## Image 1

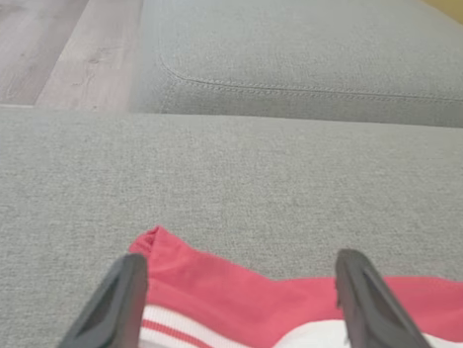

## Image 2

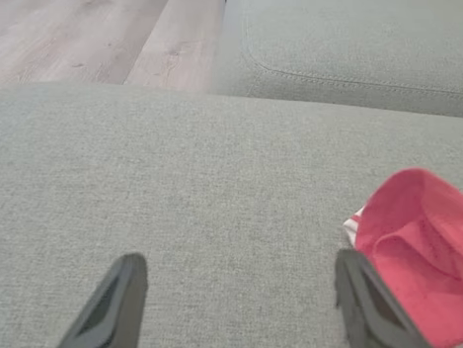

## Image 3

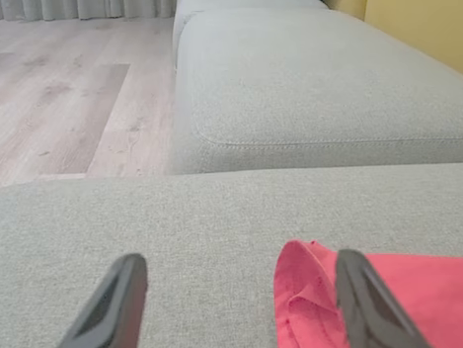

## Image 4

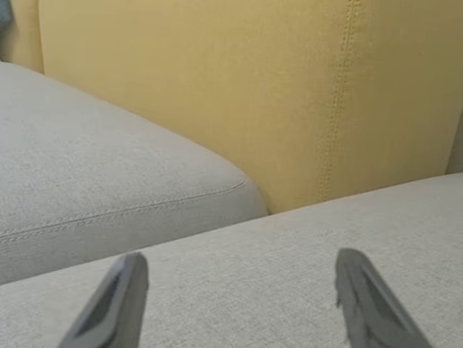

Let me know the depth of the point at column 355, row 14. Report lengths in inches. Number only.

22.4

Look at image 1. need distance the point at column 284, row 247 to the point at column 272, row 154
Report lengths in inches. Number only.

4.1

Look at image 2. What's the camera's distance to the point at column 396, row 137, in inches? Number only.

15.2

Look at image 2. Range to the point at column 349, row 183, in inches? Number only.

12.3

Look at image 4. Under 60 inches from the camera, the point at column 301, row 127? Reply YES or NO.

YES

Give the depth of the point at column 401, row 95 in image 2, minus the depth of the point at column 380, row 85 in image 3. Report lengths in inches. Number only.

-7.5

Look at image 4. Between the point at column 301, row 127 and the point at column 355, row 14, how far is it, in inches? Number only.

5.7

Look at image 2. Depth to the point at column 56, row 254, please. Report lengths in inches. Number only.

9.5

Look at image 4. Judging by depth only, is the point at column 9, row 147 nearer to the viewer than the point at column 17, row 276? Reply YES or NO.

NO

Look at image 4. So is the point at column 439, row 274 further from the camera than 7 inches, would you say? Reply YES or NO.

YES

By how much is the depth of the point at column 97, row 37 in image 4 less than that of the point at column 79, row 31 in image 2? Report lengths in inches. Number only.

22.1

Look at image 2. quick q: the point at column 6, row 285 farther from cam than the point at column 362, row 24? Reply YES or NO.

NO

